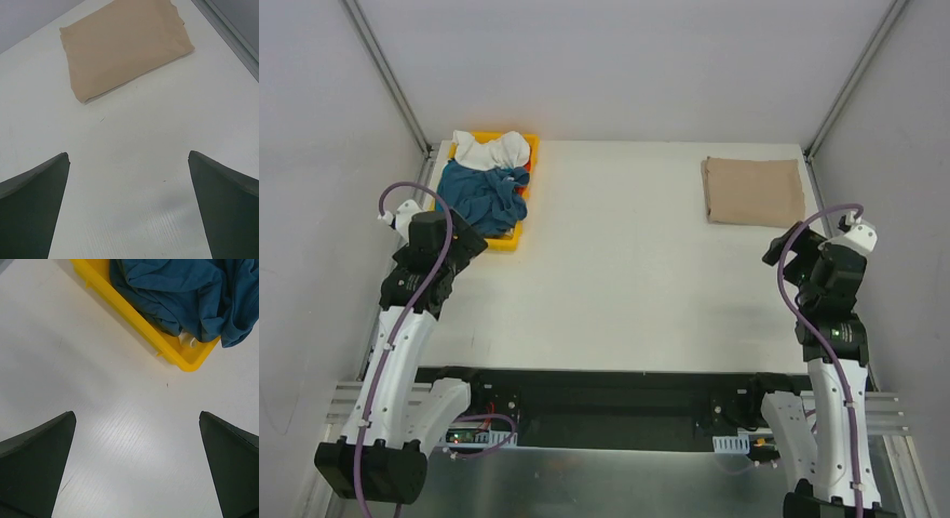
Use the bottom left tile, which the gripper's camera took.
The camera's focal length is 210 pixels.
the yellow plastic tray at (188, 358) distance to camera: 32.2 centimeters
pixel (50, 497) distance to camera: 11.1 centimeters
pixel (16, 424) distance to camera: 29.9 centimeters
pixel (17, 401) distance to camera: 29.9 centimeters
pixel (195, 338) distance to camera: 32.4 centimeters
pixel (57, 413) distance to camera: 31.2 centimeters
